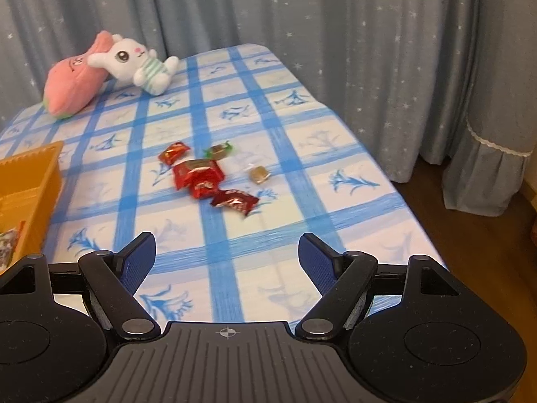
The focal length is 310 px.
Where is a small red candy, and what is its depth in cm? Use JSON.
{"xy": [177, 150], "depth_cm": 46.7}
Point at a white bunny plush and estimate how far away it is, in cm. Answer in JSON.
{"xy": [136, 65], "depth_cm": 61.4}
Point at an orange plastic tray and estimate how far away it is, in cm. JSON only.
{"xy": [17, 189], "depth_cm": 47.5}
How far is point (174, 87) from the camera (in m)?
0.688
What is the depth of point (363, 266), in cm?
8.0
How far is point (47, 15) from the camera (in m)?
0.732
